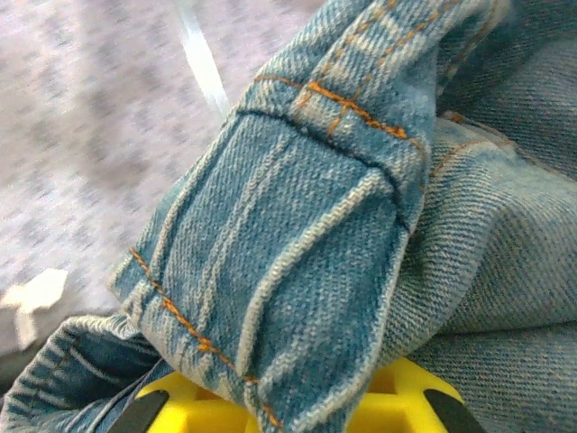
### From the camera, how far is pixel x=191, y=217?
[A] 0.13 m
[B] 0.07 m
B

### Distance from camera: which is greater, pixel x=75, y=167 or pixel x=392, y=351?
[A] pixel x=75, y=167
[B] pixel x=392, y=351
A

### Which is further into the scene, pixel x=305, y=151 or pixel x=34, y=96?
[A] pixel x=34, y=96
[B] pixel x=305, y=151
A

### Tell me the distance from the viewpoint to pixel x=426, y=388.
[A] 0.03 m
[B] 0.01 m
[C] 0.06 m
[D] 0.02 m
C

